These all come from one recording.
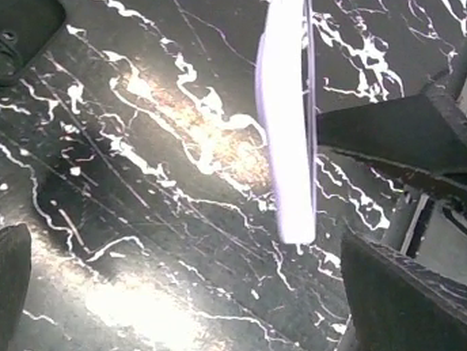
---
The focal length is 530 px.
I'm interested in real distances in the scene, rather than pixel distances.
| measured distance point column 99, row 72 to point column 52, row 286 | 6.0 inches |
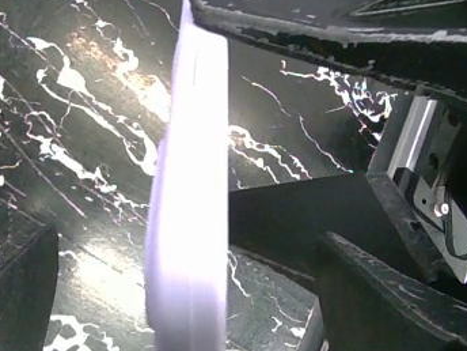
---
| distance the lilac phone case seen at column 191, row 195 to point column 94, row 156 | 10.5 inches |
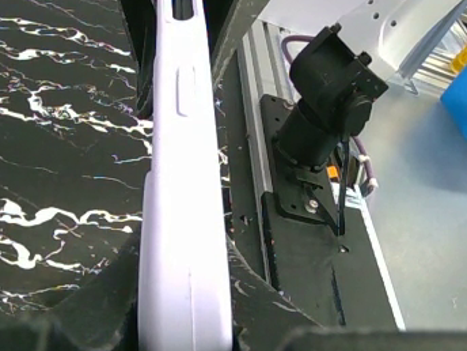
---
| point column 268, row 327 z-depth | 3.1 inches |
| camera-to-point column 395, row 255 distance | 22.9 inches |
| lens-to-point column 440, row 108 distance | 34.9 inches |
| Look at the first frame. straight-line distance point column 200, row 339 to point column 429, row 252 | 9.6 inches |
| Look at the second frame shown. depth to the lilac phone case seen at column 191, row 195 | 3.5 inches |
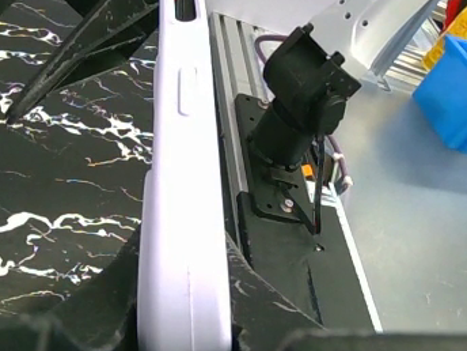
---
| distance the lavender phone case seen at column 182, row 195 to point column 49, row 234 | 14.7 inches |
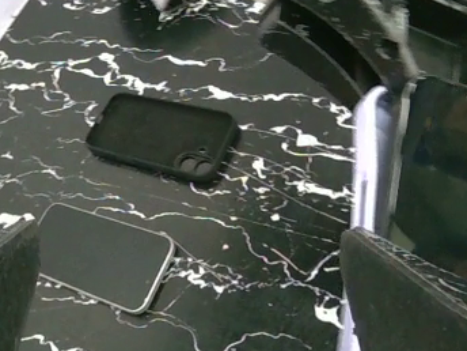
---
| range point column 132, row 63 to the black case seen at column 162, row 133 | 4.7 inches |
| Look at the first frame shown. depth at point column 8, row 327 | 5.0 inches |
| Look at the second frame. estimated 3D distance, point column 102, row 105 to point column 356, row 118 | 9.3 inches |
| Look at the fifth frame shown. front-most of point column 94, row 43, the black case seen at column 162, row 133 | the black case seen at column 162, row 133 |
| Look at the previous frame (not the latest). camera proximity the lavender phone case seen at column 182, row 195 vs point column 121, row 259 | the lavender phone case seen at column 182, row 195 |
